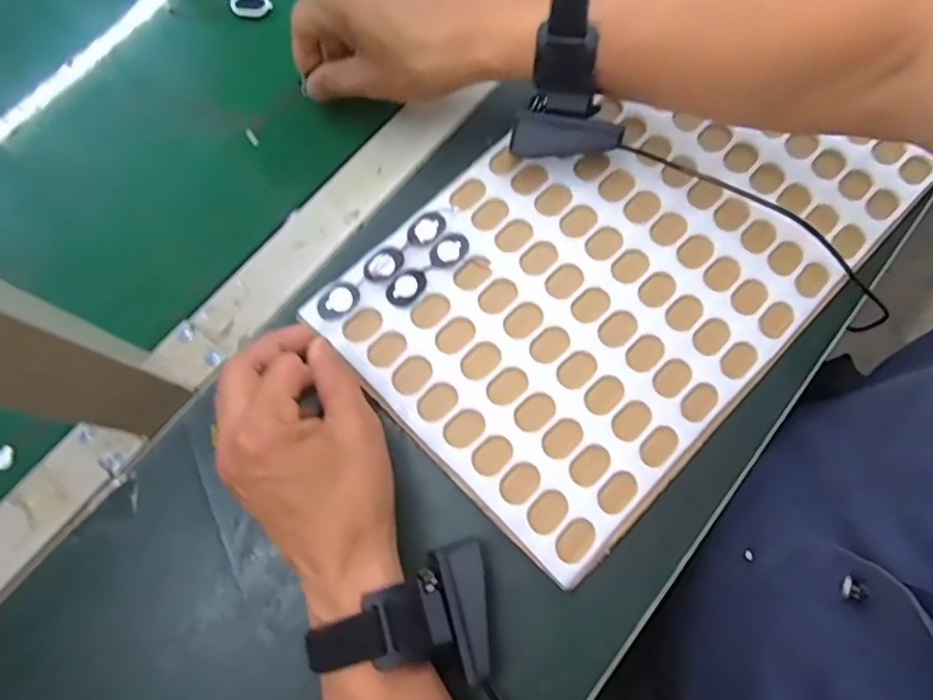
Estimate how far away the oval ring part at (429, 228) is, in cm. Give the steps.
Opposite edges: (411, 243), (440, 214)
True size ≈ 2.8 cm
Size in the image = √((440 - 411)² + (243 - 214)²) = 41 px
Focal length ≈ 570 px
Distance = focal length · true size / size in the image = 570 · 2.8 / 41 = 38.9 cm
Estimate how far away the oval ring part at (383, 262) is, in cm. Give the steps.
Opposite edges: (365, 277), (400, 251)
True size ≈ 2.9 cm
Size in the image = √((400 - 365)² + (277 - 251)²) = 44 px
Distance = focal length · true size / size in the image = 570 · 2.9 / 44 = 37.6 cm
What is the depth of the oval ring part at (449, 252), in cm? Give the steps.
Opposite edges: (430, 250), (468, 250)
True size ≈ 2.6 cm
Size in the image = 468 - 430 = 38 px
Distance = focal length · true size / size in the image = 570 · 2.6 / 38 = 39.0 cm
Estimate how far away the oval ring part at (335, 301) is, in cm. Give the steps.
Opposite edges: (318, 301), (358, 301)
True size ≈ 2.6 cm
Size in the image = 358 - 318 = 40 px
Distance = focal length · true size / size in the image = 570 · 2.6 / 40 = 37.0 cm
